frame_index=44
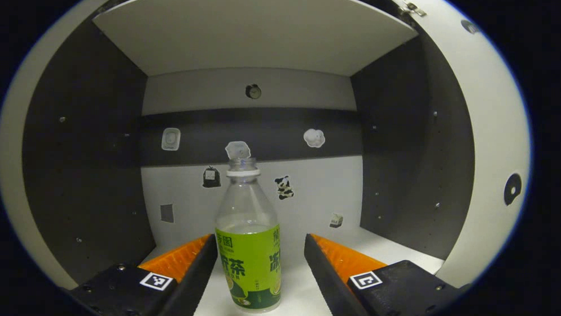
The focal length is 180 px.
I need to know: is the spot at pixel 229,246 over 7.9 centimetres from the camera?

yes

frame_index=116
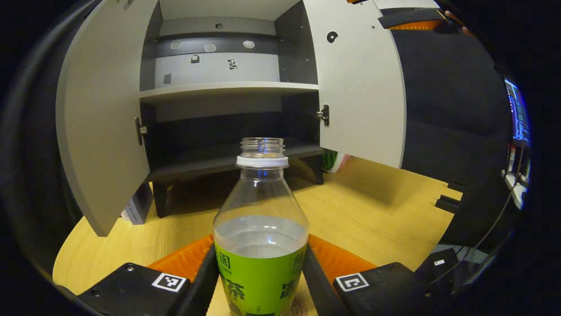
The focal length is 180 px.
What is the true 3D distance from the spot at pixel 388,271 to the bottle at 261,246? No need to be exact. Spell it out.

eight centimetres

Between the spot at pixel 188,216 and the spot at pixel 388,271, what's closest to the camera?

the spot at pixel 388,271

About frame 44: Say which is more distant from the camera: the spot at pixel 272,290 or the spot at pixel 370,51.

the spot at pixel 370,51

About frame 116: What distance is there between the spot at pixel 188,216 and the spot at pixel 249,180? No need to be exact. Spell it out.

thirty-eight centimetres

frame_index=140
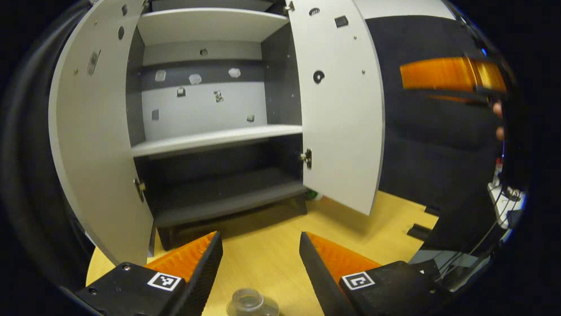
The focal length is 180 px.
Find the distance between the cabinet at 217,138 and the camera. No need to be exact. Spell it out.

thirty-nine centimetres

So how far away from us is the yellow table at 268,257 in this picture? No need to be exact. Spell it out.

thirty-nine centimetres

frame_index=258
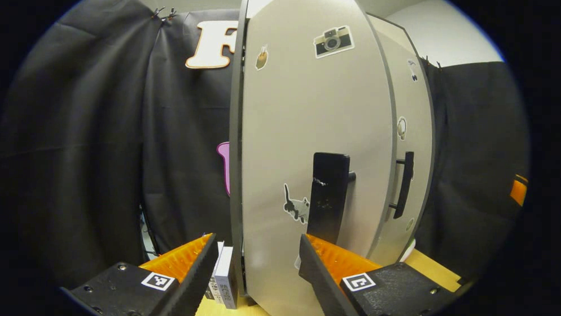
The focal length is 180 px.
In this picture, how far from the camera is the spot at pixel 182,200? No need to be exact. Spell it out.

sixty-two centimetres

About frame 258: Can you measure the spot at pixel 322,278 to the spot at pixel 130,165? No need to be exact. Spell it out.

sixty-six centimetres

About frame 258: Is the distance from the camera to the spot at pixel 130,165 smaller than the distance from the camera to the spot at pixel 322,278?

no

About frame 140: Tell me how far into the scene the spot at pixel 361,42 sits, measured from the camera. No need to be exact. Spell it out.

twenty-seven centimetres

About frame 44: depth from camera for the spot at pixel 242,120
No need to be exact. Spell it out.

thirty-three centimetres

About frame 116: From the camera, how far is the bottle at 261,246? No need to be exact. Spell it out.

nine centimetres

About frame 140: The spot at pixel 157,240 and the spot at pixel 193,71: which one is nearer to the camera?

the spot at pixel 157,240

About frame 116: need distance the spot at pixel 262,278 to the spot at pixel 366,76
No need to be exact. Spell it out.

forty-one centimetres

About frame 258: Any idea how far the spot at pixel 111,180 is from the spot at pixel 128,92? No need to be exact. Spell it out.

thirty-five centimetres

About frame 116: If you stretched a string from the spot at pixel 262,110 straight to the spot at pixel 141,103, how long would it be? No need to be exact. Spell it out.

forty-three centimetres

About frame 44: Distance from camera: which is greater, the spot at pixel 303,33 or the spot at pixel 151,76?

the spot at pixel 151,76

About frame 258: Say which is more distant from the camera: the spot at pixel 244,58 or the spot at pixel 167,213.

the spot at pixel 167,213

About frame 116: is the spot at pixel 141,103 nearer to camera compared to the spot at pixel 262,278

no

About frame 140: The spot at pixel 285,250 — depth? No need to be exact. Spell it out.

forty-two centimetres

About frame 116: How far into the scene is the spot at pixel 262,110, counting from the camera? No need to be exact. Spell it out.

sixty-five centimetres

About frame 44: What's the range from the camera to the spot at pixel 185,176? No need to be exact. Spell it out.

thirty centimetres

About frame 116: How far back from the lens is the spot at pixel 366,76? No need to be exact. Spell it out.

thirty-one centimetres

